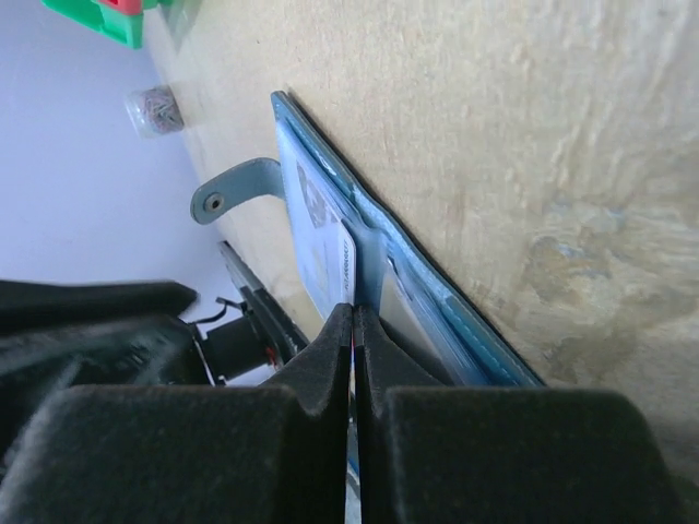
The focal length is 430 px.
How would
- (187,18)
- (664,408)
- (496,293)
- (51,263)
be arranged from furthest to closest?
(51,263) → (187,18) → (496,293) → (664,408)

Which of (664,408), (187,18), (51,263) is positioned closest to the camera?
(664,408)

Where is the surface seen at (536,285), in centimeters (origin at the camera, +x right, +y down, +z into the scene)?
(3.2, 0.3, 7.5)

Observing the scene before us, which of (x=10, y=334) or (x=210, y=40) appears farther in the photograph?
(x=210, y=40)

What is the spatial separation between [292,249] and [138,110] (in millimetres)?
393

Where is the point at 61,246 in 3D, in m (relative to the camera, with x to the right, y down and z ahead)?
(-0.447, -0.033, 0.642)

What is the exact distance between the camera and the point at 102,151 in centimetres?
63.4

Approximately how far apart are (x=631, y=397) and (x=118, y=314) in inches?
6.00

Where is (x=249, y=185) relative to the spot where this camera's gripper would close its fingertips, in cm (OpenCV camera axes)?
(-4.8, -5.4, 4.7)

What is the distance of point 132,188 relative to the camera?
0.66 m

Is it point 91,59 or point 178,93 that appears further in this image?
point 91,59

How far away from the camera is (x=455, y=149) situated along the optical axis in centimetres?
8.0

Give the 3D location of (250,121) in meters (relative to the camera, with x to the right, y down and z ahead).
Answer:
(-0.054, -0.075, 0.219)

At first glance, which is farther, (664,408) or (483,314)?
(483,314)

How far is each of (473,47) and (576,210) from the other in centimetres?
3.0

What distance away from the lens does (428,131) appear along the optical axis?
8.6cm

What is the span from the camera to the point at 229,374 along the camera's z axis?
1.540 feet

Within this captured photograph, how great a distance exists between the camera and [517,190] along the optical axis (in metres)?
0.07

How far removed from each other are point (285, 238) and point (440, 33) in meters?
0.20

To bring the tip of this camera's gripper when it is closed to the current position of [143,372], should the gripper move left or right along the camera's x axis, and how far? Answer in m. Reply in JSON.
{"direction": "left", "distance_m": 0.076}

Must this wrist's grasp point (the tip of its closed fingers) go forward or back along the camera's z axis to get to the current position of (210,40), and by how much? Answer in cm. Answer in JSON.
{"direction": "forward", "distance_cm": 8.1}

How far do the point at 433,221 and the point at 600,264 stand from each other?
0.04 meters

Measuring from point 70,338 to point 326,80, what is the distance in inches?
4.46

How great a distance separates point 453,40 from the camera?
0.231 feet

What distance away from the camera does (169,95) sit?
525 millimetres

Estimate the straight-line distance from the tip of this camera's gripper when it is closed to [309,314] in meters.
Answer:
0.13

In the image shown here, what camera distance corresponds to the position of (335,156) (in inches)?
5.15
